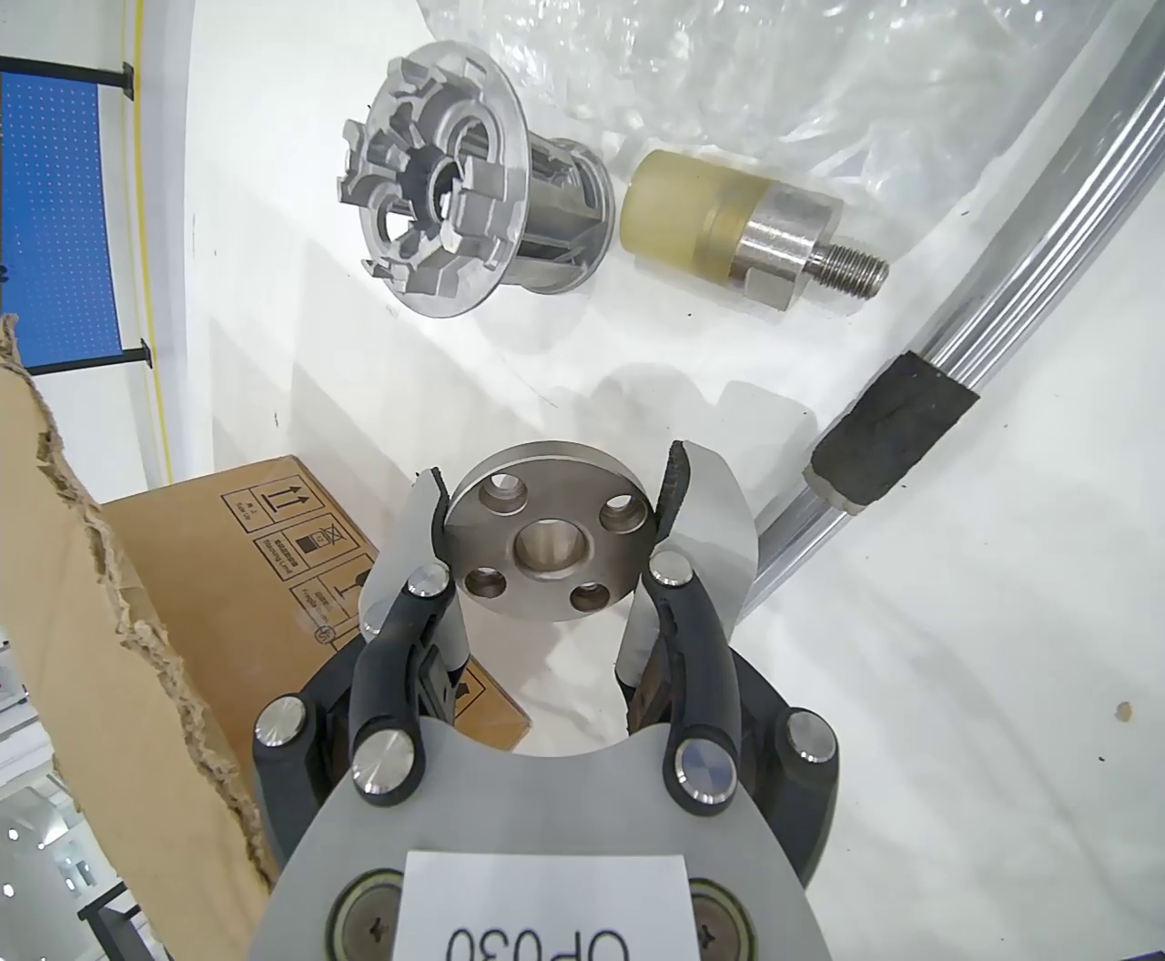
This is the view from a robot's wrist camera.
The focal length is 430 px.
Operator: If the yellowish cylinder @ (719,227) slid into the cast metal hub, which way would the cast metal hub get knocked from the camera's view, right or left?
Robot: left
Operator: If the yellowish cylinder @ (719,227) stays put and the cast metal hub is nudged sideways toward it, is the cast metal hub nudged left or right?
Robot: right
